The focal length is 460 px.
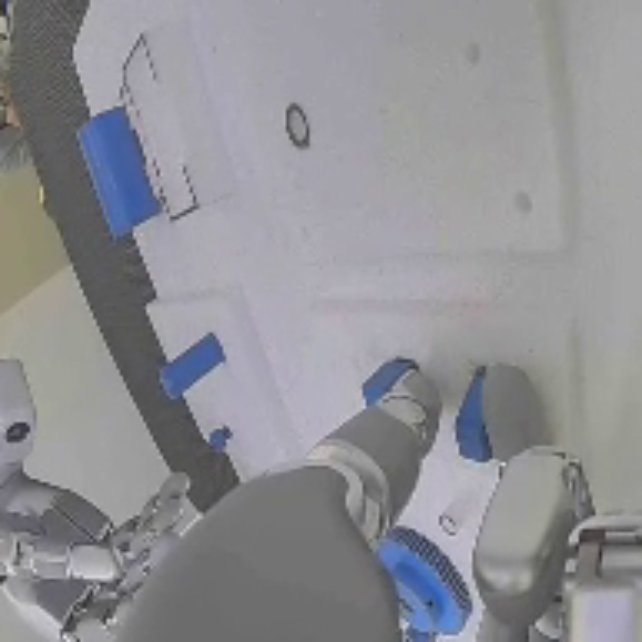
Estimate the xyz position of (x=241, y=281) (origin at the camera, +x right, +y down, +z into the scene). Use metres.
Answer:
(-0.042, -0.017, 0.244)

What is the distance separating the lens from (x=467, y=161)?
0.113m

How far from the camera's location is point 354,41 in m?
0.128

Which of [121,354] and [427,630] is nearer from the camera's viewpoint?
[427,630]

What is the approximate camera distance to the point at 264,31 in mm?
160

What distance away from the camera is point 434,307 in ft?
0.472

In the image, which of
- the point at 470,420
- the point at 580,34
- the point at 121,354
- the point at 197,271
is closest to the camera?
the point at 580,34

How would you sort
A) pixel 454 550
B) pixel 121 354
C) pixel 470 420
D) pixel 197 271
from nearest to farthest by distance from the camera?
pixel 470 420 < pixel 454 550 < pixel 197 271 < pixel 121 354

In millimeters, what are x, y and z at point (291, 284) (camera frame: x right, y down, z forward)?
(-14, -13, 208)

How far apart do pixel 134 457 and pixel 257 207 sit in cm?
131.6

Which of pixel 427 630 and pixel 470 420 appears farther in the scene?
pixel 427 630

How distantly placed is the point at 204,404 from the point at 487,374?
0.250 metres

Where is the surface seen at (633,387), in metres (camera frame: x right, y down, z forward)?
(0.082, 0.011, 0.100)

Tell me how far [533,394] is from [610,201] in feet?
0.170

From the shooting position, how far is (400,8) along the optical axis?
11.3 cm

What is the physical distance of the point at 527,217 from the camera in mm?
105

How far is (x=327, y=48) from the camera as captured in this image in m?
0.137

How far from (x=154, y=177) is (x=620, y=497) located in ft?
0.899

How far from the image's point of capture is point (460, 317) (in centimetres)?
13.6

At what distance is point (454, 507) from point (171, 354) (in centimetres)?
24.1

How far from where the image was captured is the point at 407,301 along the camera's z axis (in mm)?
154

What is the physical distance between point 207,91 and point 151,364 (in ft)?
1.106

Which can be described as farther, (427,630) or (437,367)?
(427,630)
